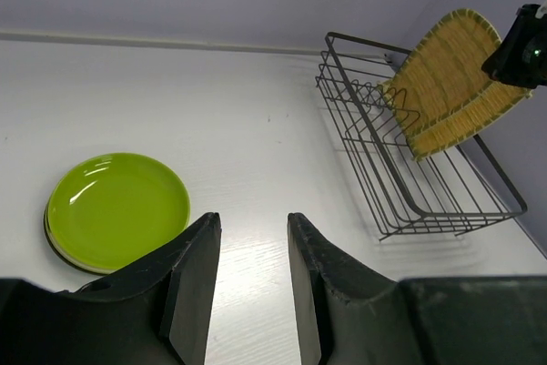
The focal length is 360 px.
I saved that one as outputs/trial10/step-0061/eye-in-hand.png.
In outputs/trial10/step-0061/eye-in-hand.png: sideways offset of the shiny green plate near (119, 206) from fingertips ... 16.7 cm left
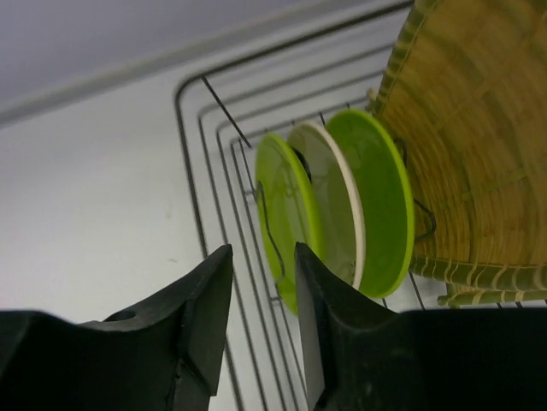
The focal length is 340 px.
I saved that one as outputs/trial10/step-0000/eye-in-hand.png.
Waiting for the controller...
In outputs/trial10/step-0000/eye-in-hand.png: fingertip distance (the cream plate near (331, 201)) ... 9.6 cm
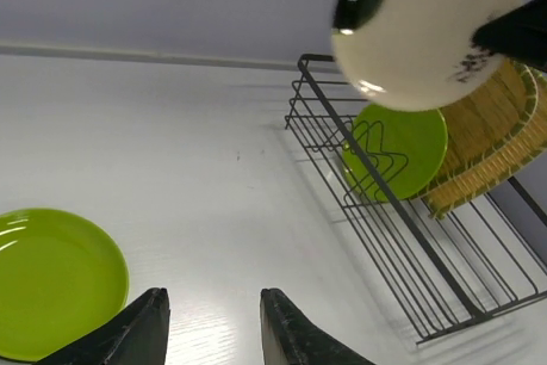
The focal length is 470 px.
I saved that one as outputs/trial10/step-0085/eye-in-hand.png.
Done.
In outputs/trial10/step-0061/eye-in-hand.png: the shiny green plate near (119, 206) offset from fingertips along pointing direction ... 15.8 cm
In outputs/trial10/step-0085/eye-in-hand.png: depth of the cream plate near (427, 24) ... 39.2 cm
